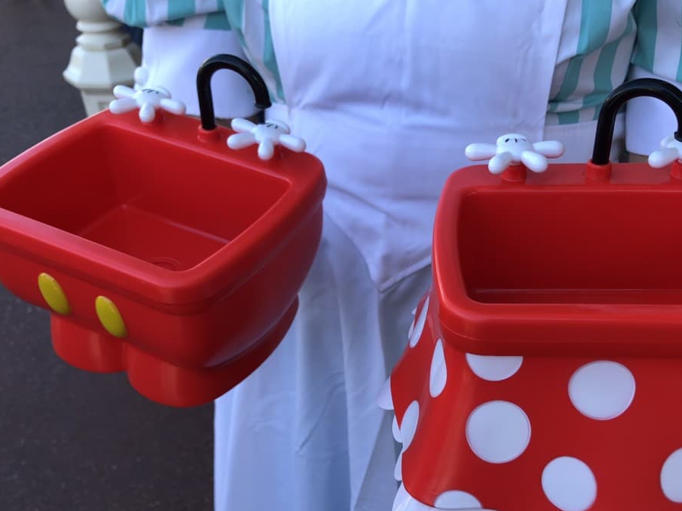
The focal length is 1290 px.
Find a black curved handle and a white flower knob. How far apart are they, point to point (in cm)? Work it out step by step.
Black curved handle: at (632, 93), depth ≈ 60.1 cm
White flower knob: at (515, 152), depth ≈ 62.8 cm
Offset across the image ≈ 5.8 cm
Depth offset = 62.8 - 60.1 = 2.7 cm
Straight-line distance = √(offset across the image² + depth offset²) = √(5.8² + 2.7²) = 6.4 cm
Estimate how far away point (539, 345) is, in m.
0.561
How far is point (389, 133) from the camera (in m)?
0.732
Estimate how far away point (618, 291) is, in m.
0.673
